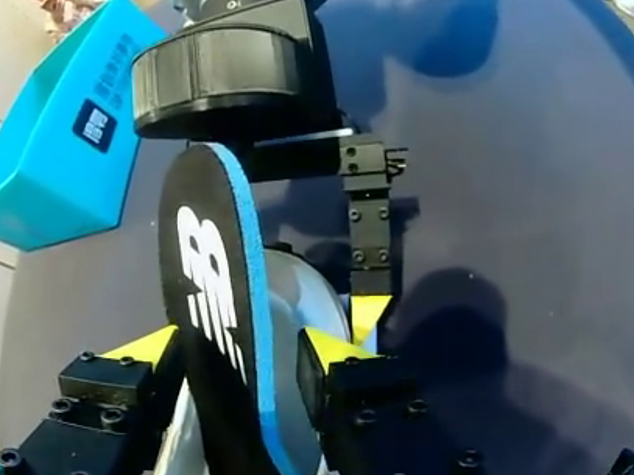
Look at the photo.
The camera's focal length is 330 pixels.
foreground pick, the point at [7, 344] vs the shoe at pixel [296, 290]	The shoe at pixel [296, 290].
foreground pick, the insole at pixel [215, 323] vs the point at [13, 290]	The insole at pixel [215, 323].
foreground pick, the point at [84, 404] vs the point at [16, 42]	The point at [84, 404].
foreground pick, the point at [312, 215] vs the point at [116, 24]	The point at [312, 215].
